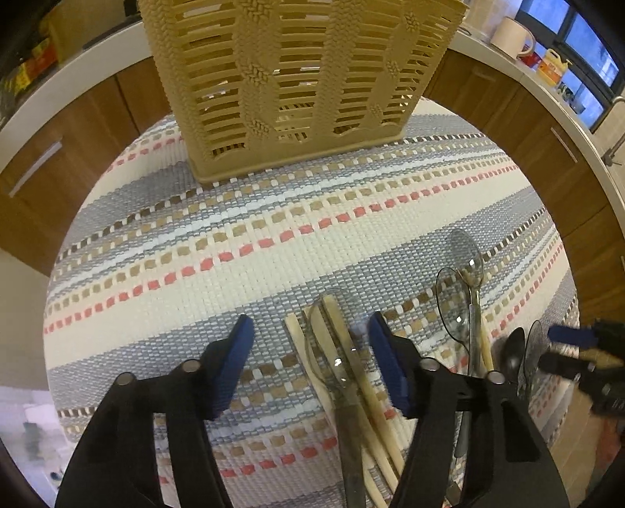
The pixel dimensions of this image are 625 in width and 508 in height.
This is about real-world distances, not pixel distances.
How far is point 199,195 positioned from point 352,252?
11.0cm

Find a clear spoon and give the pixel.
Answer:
(332, 351)

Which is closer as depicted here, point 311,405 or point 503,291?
point 311,405

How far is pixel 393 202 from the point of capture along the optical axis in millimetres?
165

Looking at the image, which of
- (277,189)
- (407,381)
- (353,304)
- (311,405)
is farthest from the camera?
(277,189)

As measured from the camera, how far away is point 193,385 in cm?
6.5

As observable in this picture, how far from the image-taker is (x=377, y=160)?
17.8 cm

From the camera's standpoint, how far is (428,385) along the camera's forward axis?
0.067 m

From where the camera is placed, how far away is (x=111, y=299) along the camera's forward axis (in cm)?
11.8

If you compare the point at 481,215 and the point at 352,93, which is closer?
the point at 352,93

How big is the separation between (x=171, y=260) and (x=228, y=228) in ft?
0.140

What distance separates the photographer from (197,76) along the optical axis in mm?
80

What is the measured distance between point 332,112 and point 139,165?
16.2 cm

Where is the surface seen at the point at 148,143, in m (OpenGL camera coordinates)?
(-0.148, 0.105, -0.162)

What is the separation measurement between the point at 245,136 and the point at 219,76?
4.8 cm

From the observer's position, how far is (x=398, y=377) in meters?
0.075

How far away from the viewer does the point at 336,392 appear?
0.118 meters

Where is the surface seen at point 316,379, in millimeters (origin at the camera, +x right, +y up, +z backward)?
(2, -65, -119)
